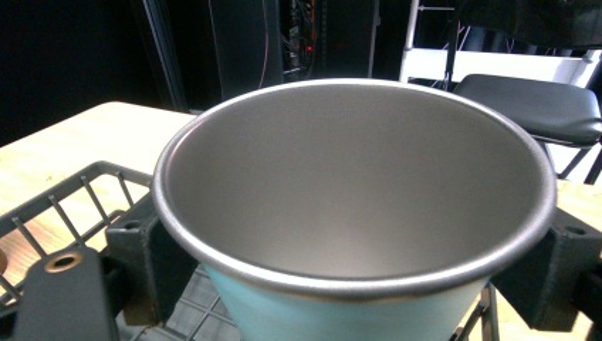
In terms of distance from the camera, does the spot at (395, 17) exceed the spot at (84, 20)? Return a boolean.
True
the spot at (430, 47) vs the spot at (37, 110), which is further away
The spot at (430, 47) is the farther one.
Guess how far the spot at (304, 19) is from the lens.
Depth: 185cm.
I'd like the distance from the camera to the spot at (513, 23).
Somewhere near 73cm.
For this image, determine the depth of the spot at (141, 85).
138cm.
